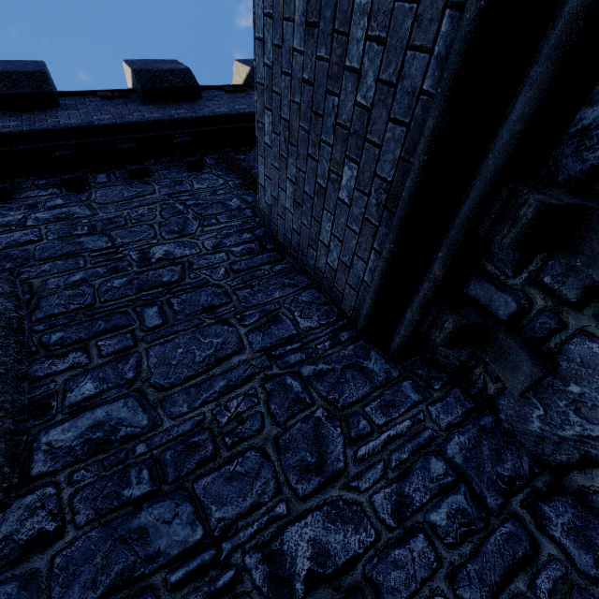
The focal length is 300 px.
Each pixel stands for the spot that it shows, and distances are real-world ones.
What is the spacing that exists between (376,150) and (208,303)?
7.57 ft

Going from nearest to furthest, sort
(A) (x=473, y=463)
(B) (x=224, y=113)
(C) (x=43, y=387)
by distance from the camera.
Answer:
(A) (x=473, y=463)
(C) (x=43, y=387)
(B) (x=224, y=113)

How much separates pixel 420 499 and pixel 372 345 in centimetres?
138

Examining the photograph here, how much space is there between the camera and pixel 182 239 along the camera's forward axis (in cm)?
420

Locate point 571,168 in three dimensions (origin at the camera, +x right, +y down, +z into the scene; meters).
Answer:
(1.55, -0.75, 1.71)

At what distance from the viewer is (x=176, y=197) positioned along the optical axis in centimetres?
497

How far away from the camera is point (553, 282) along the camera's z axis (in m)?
1.97

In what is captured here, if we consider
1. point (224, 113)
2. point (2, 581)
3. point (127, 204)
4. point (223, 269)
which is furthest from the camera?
point (224, 113)

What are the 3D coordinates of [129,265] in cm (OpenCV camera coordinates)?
(-213, -43, 375)

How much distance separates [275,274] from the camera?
3.83 m

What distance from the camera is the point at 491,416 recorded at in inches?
107

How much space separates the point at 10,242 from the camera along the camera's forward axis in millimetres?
3875

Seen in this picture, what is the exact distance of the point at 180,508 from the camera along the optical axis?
2.07 meters

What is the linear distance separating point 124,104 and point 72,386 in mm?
6814

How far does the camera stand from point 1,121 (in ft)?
17.9

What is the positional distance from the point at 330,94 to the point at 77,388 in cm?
329

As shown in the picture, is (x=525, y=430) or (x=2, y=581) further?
(x=525, y=430)

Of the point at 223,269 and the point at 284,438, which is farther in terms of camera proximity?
the point at 223,269

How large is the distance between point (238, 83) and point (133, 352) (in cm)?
933

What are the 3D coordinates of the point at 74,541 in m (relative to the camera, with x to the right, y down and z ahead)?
(-1.44, 1.55, 1.91)

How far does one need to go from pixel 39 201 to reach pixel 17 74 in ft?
12.1

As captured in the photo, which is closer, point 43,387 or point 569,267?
point 569,267

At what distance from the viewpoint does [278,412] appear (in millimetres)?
2594
